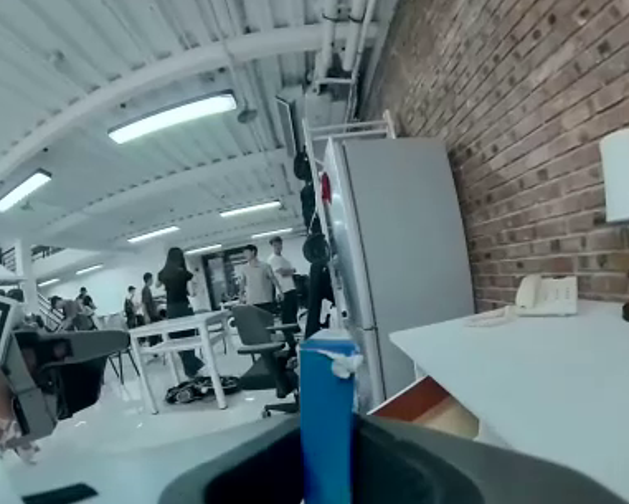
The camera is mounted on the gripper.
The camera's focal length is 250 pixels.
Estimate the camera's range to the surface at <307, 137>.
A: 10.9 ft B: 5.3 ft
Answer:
B: 5.3 ft
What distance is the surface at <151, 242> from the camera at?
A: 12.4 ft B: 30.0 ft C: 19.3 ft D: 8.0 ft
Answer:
A: 12.4 ft
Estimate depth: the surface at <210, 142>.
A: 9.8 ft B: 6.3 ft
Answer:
A: 9.8 ft
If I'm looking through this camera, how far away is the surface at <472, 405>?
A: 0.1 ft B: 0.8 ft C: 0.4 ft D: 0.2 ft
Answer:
B: 0.8 ft
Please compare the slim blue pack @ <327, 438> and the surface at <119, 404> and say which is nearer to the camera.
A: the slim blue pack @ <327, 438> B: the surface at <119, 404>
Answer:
A: the slim blue pack @ <327, 438>
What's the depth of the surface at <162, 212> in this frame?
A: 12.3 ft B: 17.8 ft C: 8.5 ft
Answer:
A: 12.3 ft
